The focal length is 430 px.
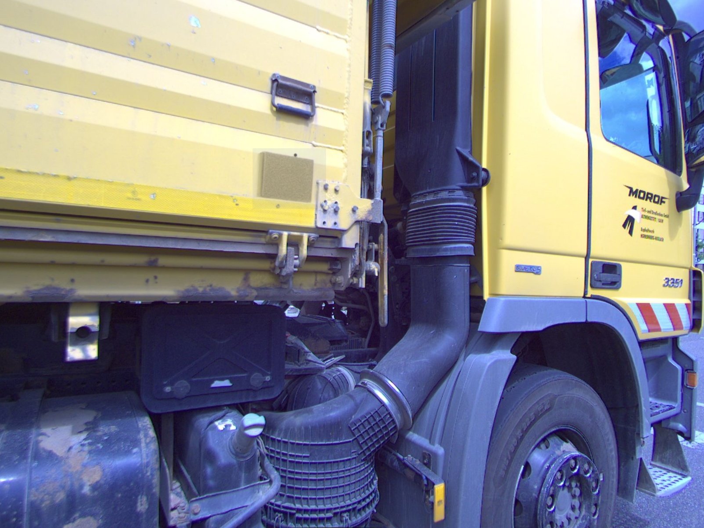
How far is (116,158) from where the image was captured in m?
1.22

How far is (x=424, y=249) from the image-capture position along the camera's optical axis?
1.64 m

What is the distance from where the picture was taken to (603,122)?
6.32 ft

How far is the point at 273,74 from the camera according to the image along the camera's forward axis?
3.76ft

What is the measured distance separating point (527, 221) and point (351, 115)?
81 cm

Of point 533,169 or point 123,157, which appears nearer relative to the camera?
point 123,157

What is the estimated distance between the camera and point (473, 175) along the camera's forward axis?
166 centimetres

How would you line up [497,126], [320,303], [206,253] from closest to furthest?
[206,253] → [497,126] → [320,303]

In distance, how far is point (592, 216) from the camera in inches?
77.4

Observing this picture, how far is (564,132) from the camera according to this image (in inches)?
67.1

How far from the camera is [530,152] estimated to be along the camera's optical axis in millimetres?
1648

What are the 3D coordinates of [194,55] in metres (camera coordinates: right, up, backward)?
(-0.39, 0.49, -1.05)

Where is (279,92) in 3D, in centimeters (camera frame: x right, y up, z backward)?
(-19, 43, -111)

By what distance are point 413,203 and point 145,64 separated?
3.23ft

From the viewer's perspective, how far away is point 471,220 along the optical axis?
5.50 feet

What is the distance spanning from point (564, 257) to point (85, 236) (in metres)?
1.68

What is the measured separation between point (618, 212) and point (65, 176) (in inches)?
86.6

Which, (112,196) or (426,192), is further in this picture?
(426,192)

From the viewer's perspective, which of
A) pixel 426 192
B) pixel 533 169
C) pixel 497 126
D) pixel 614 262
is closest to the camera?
pixel 497 126

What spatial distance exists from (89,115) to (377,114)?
787 millimetres

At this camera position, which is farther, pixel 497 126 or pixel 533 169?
pixel 533 169

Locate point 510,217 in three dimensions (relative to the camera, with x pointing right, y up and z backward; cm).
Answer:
(53, 15, -147)

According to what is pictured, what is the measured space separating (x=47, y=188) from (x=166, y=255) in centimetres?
40
